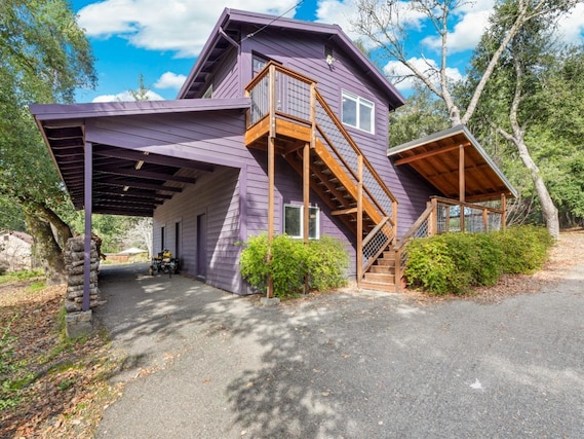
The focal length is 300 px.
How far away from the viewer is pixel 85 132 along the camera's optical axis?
16.7ft

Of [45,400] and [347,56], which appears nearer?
[45,400]

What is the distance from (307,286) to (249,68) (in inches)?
215

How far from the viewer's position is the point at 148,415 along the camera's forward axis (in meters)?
2.60

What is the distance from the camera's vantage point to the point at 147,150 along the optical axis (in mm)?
5661

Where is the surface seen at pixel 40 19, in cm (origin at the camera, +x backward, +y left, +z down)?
(-1079, 896, -715)

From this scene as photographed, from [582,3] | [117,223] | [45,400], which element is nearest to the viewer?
[45,400]

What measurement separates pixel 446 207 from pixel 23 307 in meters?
11.0

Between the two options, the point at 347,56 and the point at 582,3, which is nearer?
the point at 347,56

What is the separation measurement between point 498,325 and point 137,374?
479cm

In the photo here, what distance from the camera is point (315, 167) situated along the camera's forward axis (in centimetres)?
754

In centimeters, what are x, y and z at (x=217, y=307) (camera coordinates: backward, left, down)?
(-579, 144, 170)

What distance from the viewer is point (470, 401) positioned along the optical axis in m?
2.55

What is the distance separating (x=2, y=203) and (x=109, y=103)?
2.29 metres

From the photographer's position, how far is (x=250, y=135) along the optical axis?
6836 mm

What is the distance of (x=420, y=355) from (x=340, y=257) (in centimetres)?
367

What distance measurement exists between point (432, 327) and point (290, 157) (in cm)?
504

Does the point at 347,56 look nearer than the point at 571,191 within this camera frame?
Yes

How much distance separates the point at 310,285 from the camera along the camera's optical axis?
6909mm

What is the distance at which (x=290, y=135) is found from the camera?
6289mm

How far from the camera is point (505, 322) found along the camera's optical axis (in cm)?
439

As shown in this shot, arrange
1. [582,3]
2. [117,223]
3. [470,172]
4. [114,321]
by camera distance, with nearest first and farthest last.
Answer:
[114,321]
[470,172]
[582,3]
[117,223]

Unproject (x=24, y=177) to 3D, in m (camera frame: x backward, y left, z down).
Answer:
(-8.84, 7.82, -1.23)
